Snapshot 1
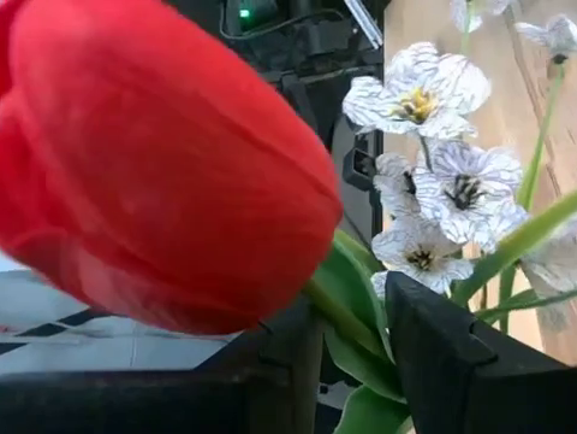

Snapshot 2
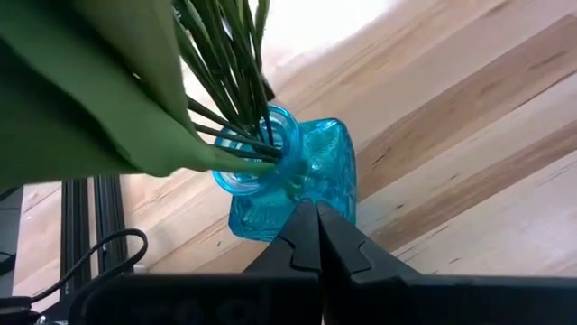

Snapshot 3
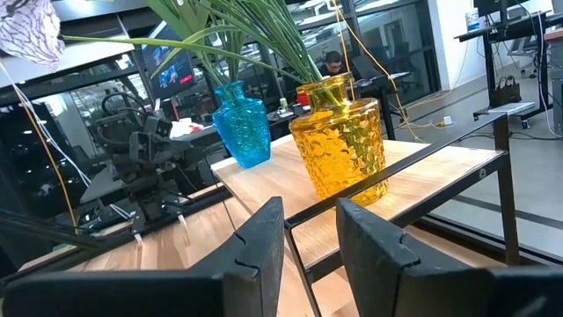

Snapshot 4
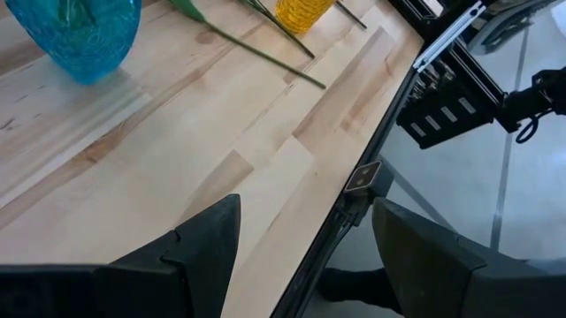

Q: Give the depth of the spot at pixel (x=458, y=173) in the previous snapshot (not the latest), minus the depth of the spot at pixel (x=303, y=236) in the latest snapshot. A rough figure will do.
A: -9 cm
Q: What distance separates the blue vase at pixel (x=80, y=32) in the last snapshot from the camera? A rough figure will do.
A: 20 cm
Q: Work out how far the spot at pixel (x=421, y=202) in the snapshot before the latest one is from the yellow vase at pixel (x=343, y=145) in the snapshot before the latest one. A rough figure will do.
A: 7 cm
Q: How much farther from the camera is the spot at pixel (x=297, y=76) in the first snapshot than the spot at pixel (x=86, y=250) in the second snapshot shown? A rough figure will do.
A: 21 cm
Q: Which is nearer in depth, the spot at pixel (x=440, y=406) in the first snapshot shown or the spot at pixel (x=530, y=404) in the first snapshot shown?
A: the spot at pixel (x=530, y=404) in the first snapshot shown
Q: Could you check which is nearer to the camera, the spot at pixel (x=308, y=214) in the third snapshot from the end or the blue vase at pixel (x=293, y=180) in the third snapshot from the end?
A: the spot at pixel (x=308, y=214) in the third snapshot from the end
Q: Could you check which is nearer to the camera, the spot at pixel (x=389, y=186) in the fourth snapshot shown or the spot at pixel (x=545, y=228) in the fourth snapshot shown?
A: the spot at pixel (x=389, y=186) in the fourth snapshot shown
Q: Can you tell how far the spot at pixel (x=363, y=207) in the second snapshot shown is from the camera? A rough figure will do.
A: 23 cm
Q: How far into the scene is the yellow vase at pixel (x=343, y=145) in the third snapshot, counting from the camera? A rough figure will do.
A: 22 cm
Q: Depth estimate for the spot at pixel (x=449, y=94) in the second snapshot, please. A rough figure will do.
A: 23 cm
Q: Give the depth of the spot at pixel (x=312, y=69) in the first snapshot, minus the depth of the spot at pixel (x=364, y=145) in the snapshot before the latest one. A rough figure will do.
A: 30 cm
